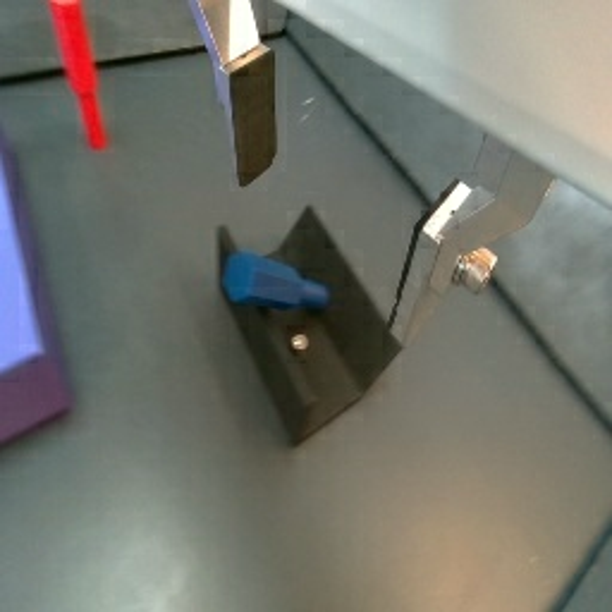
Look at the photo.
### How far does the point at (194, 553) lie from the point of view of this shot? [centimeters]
21.6 centimeters

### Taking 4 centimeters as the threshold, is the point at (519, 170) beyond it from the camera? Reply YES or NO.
YES

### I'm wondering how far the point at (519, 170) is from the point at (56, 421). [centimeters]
26.8 centimeters

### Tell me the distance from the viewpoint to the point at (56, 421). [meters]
0.237 meters

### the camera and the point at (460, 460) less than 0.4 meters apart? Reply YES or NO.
YES

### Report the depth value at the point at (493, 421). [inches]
11.4 inches

